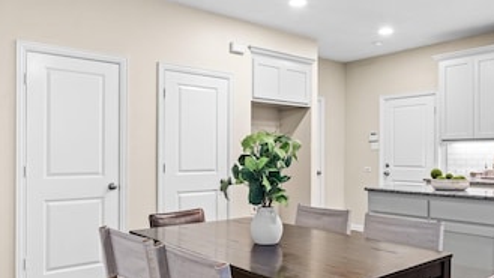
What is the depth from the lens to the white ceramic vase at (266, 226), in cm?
230.7
